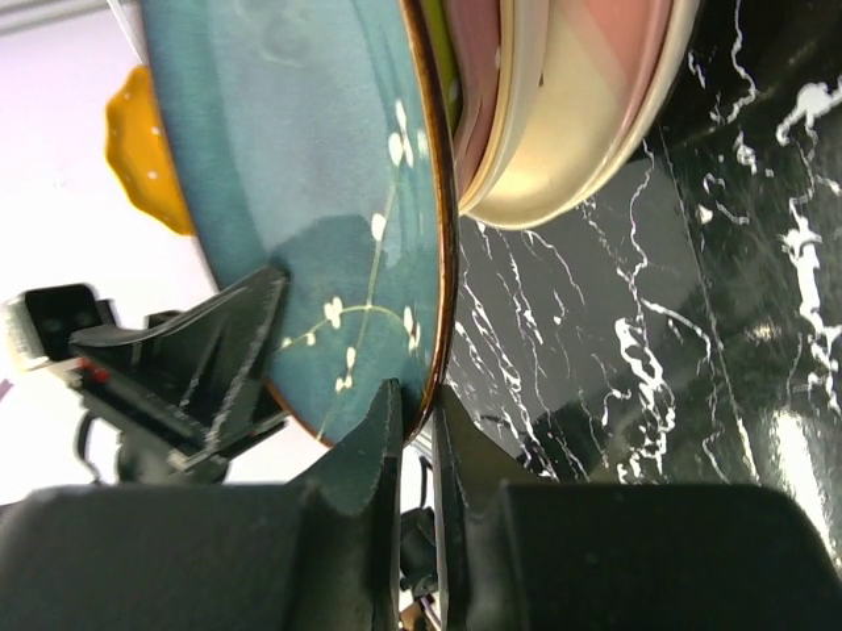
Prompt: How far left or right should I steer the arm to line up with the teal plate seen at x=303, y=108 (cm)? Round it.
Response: Left 4 centimeters

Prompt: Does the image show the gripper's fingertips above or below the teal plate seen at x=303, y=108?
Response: Below

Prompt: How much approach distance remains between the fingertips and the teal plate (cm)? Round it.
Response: 9 centimeters

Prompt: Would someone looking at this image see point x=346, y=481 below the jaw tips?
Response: Yes

